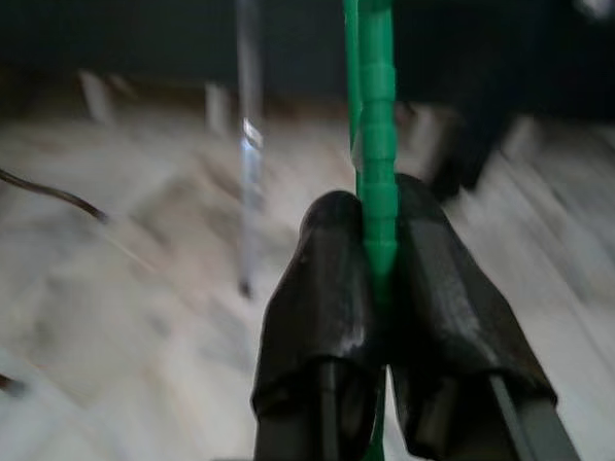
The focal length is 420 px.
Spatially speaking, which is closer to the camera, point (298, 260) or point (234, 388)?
point (298, 260)

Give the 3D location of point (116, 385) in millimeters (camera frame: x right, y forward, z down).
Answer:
(-370, 805, 301)

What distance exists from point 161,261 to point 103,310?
17.4cm

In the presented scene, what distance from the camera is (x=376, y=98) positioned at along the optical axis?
2.53 inches

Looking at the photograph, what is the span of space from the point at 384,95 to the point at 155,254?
1.048 metres

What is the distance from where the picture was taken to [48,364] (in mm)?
815

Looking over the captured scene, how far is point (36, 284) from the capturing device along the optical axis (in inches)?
36.41

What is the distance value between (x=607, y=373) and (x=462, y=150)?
60.5 centimetres

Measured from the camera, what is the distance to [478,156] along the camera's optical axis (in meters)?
0.893

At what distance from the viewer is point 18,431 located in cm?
74.7

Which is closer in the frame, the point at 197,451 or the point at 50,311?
the point at 197,451

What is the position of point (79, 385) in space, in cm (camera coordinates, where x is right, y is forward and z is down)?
(-43.9, 79.9, 29.9)

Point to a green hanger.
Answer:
(374, 109)

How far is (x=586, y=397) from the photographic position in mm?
899

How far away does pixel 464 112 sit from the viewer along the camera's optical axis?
2.869ft

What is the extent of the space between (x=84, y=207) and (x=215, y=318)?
45.0 cm

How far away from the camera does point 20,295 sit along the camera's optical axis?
2.953ft

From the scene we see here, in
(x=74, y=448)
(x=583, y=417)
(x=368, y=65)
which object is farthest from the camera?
(x=583, y=417)
